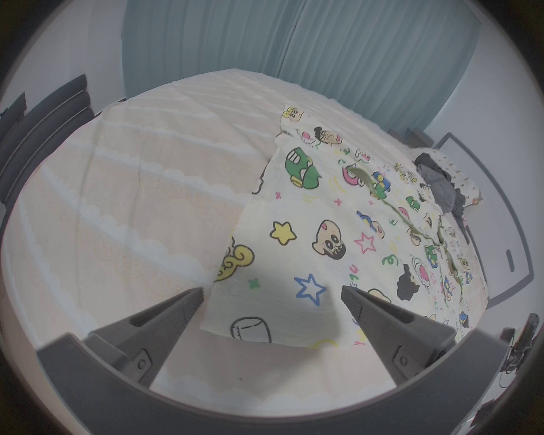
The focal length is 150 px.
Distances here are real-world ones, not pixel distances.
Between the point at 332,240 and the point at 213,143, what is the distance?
0.19 meters

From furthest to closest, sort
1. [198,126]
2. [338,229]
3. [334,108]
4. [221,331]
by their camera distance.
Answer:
[334,108]
[198,126]
[338,229]
[221,331]

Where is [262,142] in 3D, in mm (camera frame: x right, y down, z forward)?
(-13, -113, 207)

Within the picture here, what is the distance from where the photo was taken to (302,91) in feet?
2.20

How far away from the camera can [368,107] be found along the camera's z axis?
1043 millimetres

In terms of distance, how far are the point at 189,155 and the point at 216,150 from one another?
34 millimetres

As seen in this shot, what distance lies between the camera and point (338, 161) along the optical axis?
241 millimetres

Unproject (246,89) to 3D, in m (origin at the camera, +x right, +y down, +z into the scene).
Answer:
(-0.079, -0.417, 0.384)

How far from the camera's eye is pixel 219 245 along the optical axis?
108 mm

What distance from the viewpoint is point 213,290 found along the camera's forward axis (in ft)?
0.29

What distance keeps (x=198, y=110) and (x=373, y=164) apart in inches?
15.64

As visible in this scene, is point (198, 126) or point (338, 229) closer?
point (338, 229)

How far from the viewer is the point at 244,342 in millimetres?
74

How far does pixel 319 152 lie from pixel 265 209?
17.7cm

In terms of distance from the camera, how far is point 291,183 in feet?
0.52

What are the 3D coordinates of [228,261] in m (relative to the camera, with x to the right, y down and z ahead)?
(-0.031, 0.032, 0.101)

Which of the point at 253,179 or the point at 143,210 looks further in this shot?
the point at 253,179

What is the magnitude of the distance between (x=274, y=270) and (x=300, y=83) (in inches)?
59.04

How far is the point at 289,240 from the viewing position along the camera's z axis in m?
0.12

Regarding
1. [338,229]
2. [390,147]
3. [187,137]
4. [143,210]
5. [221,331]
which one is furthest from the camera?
[390,147]

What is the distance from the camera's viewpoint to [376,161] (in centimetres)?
33.2

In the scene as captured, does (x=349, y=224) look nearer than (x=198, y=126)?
Yes

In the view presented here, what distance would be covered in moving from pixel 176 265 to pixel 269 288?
0.07 meters
